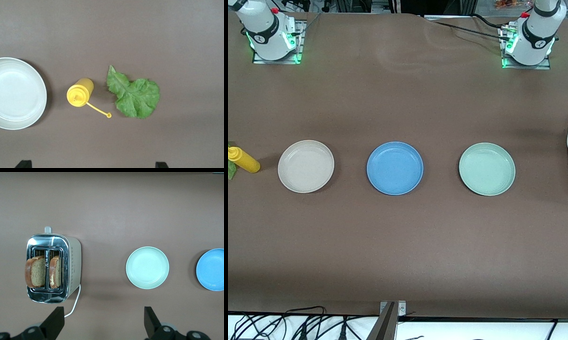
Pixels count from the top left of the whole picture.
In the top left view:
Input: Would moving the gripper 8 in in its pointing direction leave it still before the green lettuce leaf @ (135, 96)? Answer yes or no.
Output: Yes
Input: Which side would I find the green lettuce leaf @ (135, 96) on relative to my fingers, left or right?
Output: Right
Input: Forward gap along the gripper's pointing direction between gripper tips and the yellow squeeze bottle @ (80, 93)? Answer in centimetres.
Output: 26.7 cm
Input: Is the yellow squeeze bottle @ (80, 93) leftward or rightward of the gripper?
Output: Left
